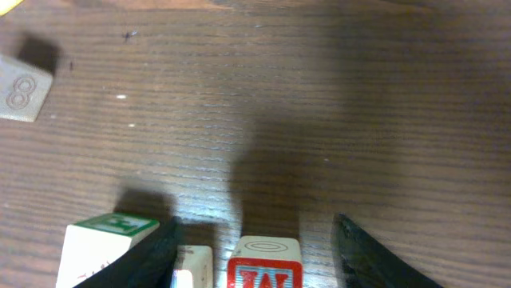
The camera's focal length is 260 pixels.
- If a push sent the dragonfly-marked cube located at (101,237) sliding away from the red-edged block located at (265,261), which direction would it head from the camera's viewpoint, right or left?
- Left
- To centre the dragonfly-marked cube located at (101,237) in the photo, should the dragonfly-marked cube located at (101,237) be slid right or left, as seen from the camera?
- Right
